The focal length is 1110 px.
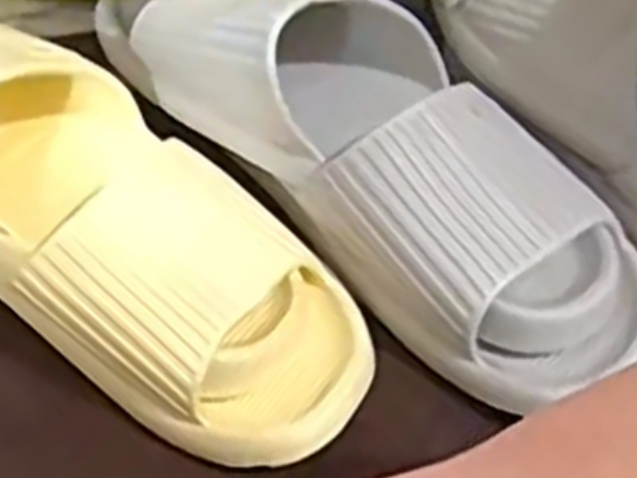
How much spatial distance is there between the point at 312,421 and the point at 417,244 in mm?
82

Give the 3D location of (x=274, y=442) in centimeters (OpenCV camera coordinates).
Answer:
(-1.7, 7.9, 43.1)

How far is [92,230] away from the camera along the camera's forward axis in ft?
1.456

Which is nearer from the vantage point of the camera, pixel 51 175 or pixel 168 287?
pixel 168 287

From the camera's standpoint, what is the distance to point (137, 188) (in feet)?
1.529

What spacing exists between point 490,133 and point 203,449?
0.178 metres

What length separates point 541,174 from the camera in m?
0.471

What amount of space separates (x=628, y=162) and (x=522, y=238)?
7.1 centimetres

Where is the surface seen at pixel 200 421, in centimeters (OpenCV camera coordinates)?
(-4.5, 7.0, 42.6)

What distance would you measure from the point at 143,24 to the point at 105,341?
15.6cm

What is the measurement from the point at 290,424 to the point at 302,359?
0.027 meters

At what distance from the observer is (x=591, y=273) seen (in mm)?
464

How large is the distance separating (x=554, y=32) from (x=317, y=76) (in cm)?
11.1

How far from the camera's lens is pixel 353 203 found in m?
0.462

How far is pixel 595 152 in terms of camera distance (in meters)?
0.499

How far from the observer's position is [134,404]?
427 mm

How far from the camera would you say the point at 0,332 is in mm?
481

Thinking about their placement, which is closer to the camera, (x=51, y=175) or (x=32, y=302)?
(x=32, y=302)

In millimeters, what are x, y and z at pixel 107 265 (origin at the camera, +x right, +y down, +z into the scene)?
(-84, 11, 435)

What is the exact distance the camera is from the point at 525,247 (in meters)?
0.451
